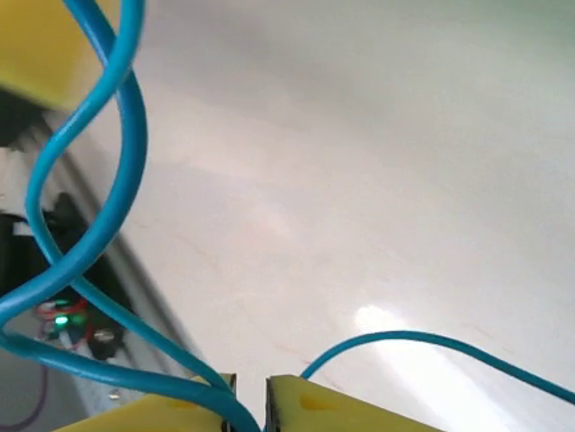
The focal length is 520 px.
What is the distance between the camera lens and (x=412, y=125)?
0.872ft

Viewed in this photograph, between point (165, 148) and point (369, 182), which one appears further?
point (165, 148)

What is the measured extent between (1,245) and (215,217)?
18.7 cm

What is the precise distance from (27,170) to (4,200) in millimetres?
89

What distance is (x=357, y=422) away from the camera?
2.88 inches

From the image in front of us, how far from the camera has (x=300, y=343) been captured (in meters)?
0.301

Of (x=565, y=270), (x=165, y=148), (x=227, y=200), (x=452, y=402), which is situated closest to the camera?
(x=565, y=270)

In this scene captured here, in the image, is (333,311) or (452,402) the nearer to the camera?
(452,402)

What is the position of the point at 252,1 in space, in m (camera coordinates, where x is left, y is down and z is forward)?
(0.025, -0.150, 0.364)

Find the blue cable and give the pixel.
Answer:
[106, 92]

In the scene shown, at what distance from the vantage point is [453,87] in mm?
253

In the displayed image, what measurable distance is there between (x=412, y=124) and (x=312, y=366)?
0.460ft

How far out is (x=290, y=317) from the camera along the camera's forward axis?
308mm

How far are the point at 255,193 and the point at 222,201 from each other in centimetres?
3.4

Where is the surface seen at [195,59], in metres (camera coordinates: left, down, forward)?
(0.072, -0.123, 0.405)

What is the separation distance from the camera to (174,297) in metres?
0.391

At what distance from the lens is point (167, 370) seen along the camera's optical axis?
38.5 centimetres

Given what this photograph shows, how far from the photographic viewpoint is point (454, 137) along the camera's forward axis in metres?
0.249
